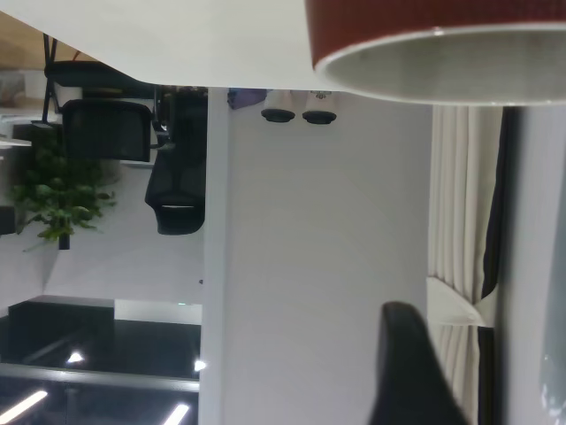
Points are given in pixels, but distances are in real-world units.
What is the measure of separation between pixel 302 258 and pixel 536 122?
564mm

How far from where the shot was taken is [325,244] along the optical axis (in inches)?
48.79

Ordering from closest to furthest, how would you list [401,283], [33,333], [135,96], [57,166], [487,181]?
[487,181] → [401,283] → [135,96] → [57,166] → [33,333]

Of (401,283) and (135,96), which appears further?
(135,96)

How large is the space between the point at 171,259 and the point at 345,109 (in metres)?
2.469

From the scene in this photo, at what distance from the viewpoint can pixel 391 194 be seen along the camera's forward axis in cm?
123.1

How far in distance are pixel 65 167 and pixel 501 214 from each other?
3030mm

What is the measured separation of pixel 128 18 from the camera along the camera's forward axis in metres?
0.400

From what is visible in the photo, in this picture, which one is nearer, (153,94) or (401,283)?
(401,283)

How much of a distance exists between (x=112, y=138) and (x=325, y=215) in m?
1.313

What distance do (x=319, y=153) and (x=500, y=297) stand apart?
499 millimetres

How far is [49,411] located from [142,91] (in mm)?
2392

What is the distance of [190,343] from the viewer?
369.2 cm

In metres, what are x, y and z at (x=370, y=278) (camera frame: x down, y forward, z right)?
(0.134, 1.220, 0.185)

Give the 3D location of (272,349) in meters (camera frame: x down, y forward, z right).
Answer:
(0.296, 1.232, -0.036)

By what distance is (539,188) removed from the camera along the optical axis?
887 mm

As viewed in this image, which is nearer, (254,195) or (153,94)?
(254,195)

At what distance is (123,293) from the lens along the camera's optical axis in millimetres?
3551

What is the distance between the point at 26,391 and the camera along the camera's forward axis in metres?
3.583

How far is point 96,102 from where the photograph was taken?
223.9 centimetres

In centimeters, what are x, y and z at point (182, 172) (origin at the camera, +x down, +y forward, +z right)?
(-21.5, 249.5, -48.8)

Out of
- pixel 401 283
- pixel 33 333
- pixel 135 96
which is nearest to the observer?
pixel 401 283

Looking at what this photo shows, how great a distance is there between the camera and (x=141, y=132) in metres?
2.228
